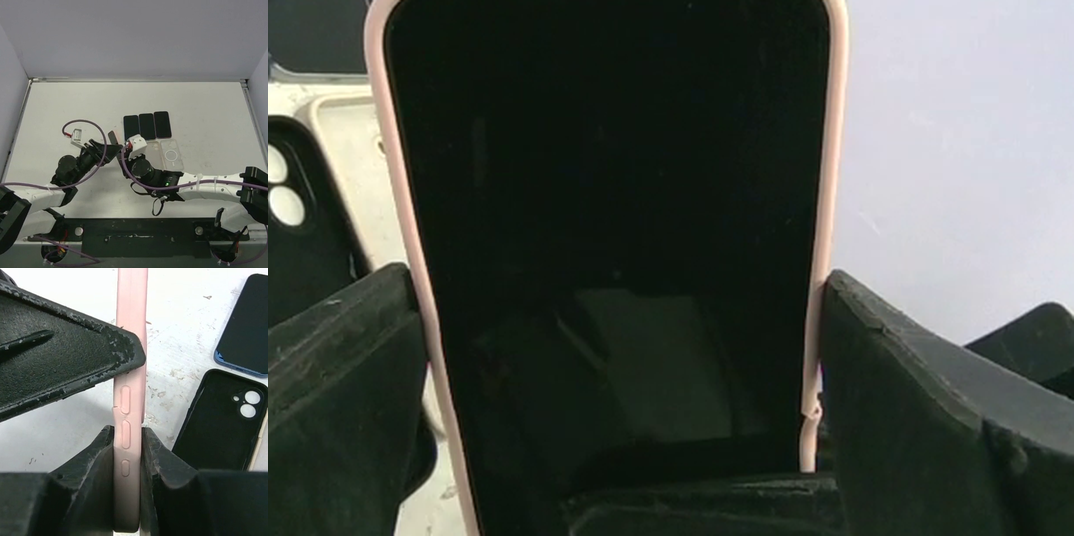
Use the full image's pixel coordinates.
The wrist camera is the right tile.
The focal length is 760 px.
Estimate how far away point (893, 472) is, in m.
0.10
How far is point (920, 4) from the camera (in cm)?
75.5
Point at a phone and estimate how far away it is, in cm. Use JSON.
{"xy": [607, 170], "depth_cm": 12.3}
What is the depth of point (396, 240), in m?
0.33
